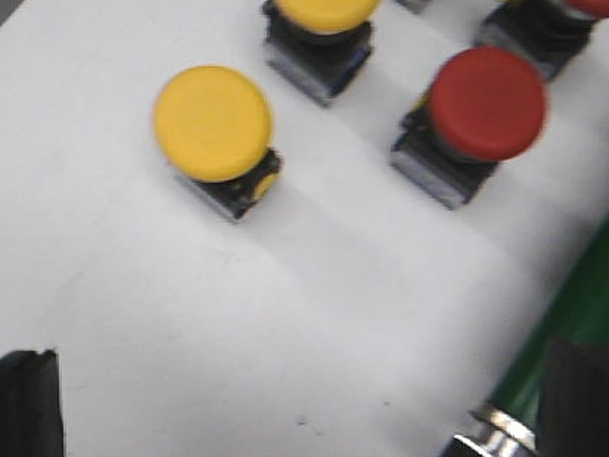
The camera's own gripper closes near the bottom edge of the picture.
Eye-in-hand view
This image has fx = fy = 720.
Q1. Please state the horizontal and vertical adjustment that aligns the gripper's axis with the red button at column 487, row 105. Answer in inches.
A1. 2.4 in to the right, 1.1 in up

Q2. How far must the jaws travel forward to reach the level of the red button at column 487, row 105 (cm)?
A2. 13.4 cm

